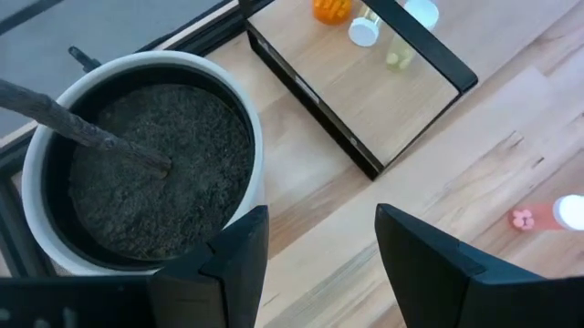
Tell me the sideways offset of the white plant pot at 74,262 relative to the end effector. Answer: left 12.2 cm
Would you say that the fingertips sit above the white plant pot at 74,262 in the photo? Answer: yes
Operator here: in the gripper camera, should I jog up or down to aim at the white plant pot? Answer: down
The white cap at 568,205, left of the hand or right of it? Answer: right
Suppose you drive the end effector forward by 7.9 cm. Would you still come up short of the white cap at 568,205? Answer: yes
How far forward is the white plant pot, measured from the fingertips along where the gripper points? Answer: 2.6 cm
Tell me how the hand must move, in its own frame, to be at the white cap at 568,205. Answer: right 19.8 cm, down 4.8 cm, forward 10.3 cm
